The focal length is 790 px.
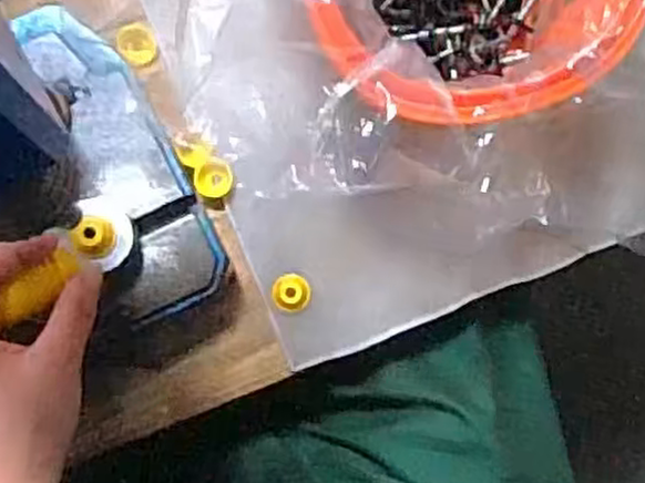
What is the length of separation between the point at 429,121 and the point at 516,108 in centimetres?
5.3

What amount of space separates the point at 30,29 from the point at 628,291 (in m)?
0.45

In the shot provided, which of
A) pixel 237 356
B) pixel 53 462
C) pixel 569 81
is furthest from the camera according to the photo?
pixel 237 356

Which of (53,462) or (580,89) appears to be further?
(580,89)

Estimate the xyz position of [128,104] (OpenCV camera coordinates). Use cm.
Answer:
(-11.5, -8.0, 49.4)

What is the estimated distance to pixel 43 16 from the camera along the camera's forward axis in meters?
0.49

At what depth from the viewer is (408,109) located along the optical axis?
398 mm

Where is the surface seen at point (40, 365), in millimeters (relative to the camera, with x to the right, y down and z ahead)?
(-134, 60, 384)

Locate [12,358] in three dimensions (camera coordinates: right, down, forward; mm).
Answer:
(-144, 56, 378)

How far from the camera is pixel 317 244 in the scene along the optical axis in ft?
1.71

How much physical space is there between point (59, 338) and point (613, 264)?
413mm

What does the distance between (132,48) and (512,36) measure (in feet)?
0.82

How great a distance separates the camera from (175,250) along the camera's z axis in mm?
479

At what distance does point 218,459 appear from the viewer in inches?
22.14

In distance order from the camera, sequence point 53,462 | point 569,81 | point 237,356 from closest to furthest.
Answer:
point 53,462, point 569,81, point 237,356

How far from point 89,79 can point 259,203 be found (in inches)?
4.88

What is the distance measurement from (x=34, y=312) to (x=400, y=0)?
0.935ft

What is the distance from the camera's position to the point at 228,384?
0.51m

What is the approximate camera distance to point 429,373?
0.55 metres

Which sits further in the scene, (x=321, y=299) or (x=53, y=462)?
(x=321, y=299)

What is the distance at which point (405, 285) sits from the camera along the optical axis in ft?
1.73

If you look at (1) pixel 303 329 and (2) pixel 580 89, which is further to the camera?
(1) pixel 303 329

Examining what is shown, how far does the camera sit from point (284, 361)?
0.52 meters
